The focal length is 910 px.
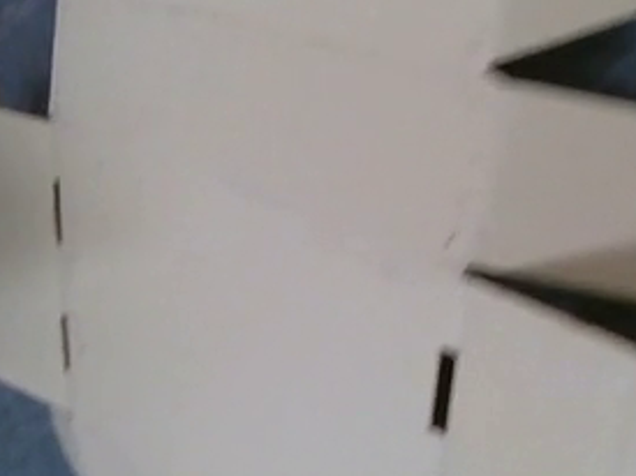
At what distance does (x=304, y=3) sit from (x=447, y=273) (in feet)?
0.227

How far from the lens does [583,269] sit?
17.5 cm

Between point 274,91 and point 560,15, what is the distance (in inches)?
2.76

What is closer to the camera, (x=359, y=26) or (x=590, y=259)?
(x=590, y=259)

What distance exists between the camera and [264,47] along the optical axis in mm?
212

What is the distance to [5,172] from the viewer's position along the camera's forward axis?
0.292m

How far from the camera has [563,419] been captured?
0.554ft

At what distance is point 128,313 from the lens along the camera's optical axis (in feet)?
0.872

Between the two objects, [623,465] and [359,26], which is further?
[359,26]

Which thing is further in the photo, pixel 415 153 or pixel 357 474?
pixel 357 474

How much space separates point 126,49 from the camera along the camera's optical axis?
247 millimetres

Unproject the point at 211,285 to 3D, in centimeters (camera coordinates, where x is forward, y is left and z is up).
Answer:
(23.6, 2.7, -1.2)

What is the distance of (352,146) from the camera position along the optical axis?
0.197 m

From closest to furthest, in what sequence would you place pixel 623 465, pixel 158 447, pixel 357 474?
pixel 623 465 → pixel 357 474 → pixel 158 447

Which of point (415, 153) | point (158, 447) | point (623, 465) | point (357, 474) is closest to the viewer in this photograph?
point (623, 465)

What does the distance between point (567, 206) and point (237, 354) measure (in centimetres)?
10.0

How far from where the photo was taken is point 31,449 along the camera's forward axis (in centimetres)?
37.6

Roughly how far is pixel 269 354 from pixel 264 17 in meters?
0.081

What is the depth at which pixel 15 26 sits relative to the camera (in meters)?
0.332

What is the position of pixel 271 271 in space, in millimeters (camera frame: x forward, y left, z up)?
(219, 11, -8)

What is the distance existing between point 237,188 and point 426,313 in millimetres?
61

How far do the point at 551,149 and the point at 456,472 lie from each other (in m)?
0.071

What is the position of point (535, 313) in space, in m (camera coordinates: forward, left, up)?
(0.170, -0.041, -0.014)
